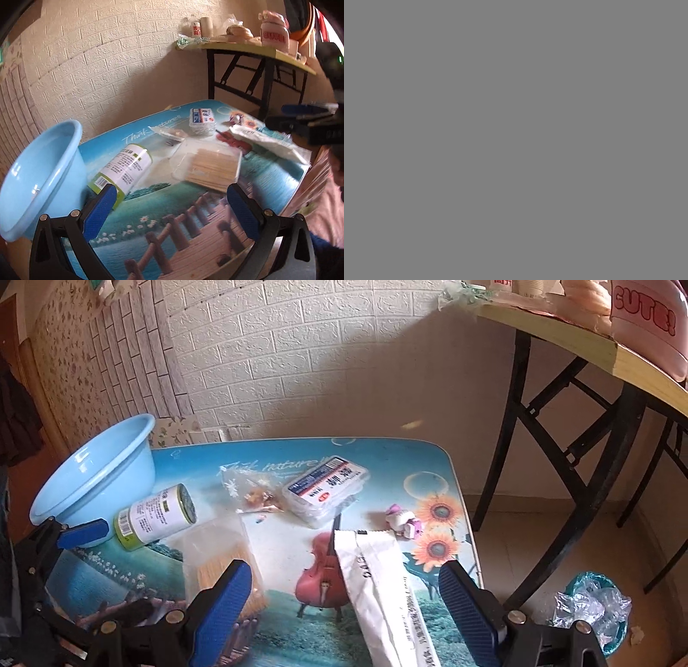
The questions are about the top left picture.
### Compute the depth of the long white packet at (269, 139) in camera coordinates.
18.8 centimetres

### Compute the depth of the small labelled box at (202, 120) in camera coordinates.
25.0 centimetres

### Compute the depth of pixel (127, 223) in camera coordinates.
13.7 centimetres

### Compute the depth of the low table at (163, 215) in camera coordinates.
14.4 centimetres

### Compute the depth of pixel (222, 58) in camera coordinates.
67.2 centimetres

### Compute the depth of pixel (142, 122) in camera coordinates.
33.1 centimetres

